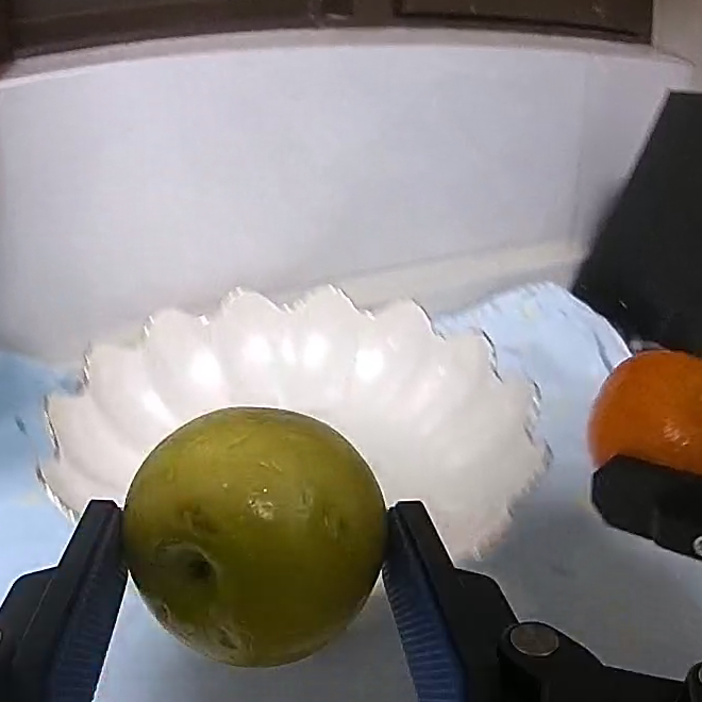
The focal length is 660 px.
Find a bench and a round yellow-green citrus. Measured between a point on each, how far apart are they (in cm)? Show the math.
Bench: pixel (635, 648), depth: about 26.8 cm
Round yellow-green citrus: pixel (254, 536), depth: about 9.7 cm
Difference across the image: about 23.3 cm
Depth difference = 26.8 - 9.7 = 17.1 cm
Straight-line distance = sqrt(difference across the image^2 + depth difference^2) = sqrt(23.3^2 + 17.1^2) = 28.9 cm
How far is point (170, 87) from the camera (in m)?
0.401
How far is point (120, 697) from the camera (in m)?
0.273
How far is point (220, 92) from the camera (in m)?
0.413
